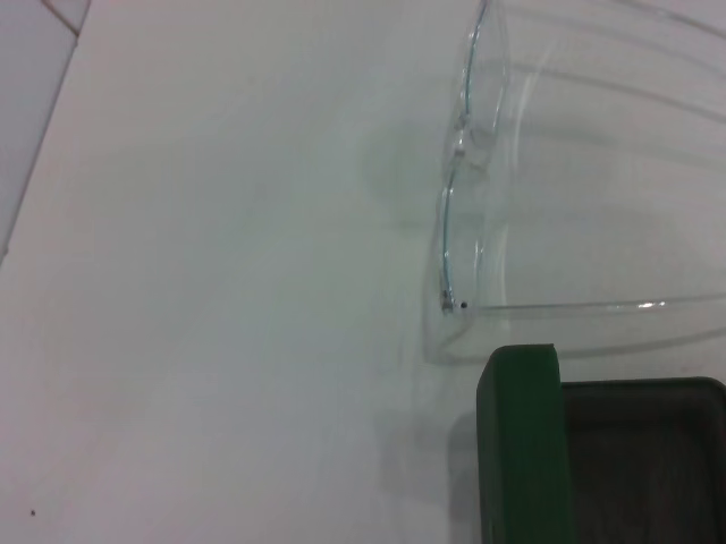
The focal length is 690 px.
How far away from the viewer does the surface at <453, 62> sit, in mm?
330

Depth check: which is nearer the camera, the surface at <65, 268> or the surface at <120, 458>?
surface at <120, 458>

Tell me which of the surface at <590, 36> and the surface at <477, 498> is more distant from the lens.
surface at <590, 36>

Measure the surface at <120, 458> to the surface at <453, 62>, straight line. Answer in mm.
238

What's the camera's distance to the surface at <457, 292>, in mm?
288

i need the depth for the surface at <437, 222>
Answer in mm.
303

What's the length of the vector from the surface at <457, 292> to the surface at <477, 498>, in mm?
81

